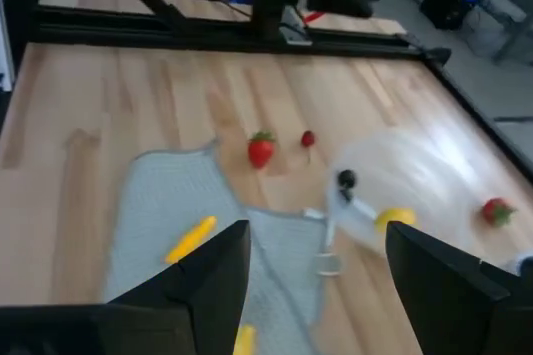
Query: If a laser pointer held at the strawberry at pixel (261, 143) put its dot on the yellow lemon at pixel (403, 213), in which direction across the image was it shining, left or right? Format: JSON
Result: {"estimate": "right"}
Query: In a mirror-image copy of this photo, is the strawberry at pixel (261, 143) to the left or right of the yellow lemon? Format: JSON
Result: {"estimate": "right"}
